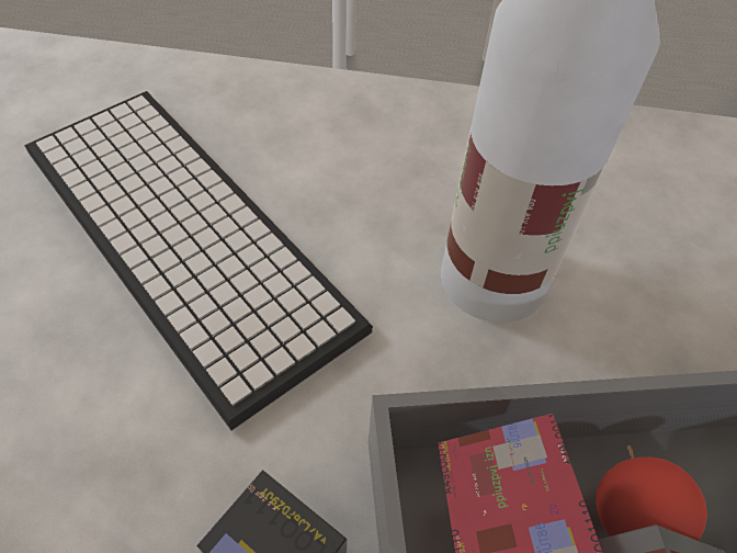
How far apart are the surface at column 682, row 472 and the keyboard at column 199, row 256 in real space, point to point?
Approx. 375 mm.

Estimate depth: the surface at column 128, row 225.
Approx. 541 mm.

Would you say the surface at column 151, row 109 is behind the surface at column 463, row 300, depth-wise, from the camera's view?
Yes.

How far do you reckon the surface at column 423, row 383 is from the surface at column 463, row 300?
Approx. 76 mm.

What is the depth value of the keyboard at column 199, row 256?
Approx. 524 mm.

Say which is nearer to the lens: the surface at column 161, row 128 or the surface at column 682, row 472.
The surface at column 682, row 472.

